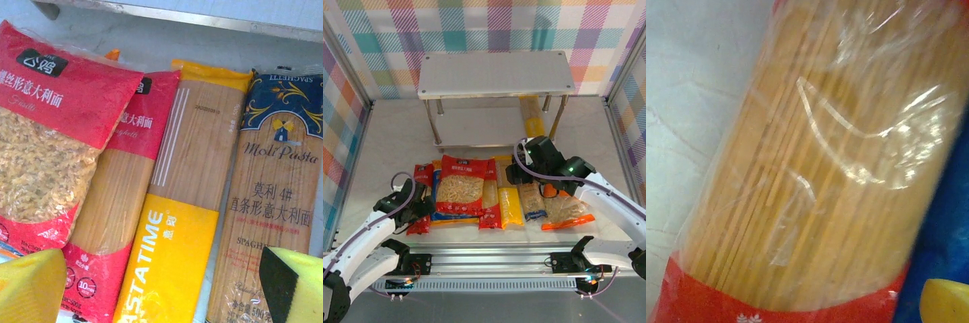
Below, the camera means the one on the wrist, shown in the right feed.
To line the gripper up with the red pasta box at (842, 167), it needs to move 2.0 cm right.
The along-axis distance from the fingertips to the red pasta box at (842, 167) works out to 1.9 cm.
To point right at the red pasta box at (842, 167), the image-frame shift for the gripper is up.
